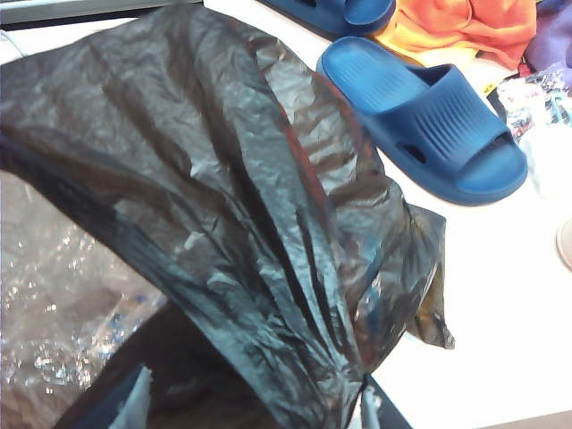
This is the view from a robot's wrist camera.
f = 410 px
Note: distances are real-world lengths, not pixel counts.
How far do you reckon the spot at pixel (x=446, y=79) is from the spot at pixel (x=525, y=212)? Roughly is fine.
about 0.17 m

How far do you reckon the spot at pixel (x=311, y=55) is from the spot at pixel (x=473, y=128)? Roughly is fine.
about 0.22 m

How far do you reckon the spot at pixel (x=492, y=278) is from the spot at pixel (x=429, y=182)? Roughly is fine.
about 0.12 m

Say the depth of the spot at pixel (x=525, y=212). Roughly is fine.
about 0.46 m

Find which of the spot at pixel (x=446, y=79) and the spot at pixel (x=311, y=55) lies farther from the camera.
the spot at pixel (x=311, y=55)

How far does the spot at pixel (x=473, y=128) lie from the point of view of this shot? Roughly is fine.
about 0.44 m

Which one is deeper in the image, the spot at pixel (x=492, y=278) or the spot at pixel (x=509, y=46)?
the spot at pixel (x=509, y=46)

